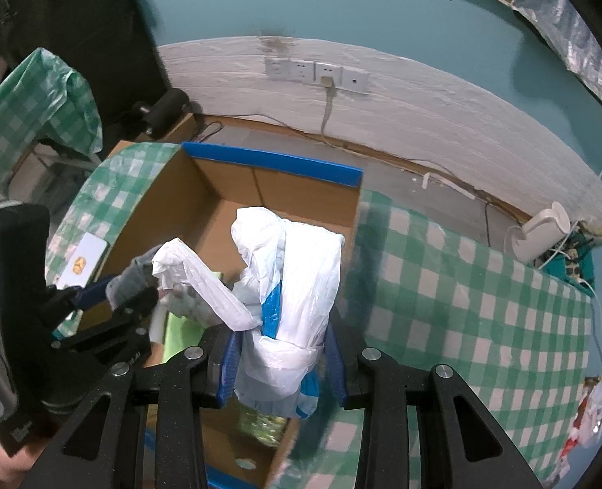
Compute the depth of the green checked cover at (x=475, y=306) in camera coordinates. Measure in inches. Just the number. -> 11
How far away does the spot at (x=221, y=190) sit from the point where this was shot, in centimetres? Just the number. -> 34
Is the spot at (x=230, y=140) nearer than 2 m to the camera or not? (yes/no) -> Yes
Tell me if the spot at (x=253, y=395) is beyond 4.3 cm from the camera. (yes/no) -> Yes
